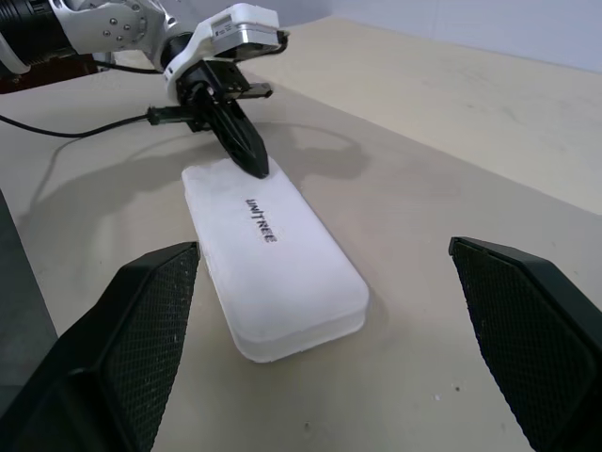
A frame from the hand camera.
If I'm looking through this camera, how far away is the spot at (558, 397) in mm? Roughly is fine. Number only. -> 61
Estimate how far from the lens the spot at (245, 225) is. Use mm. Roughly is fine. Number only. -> 285
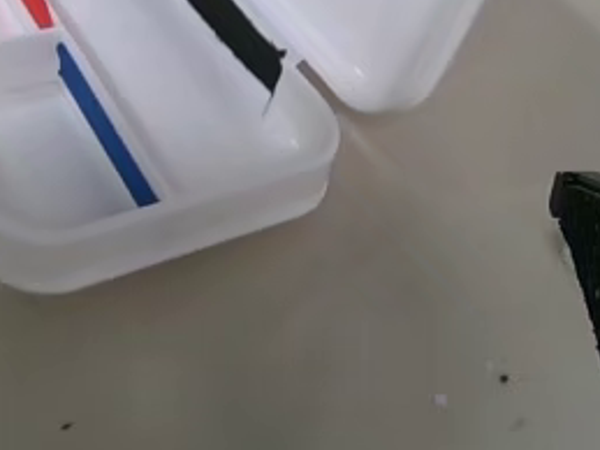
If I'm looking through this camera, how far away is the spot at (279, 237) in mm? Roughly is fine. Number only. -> 211
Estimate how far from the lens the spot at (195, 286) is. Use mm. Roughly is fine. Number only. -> 200
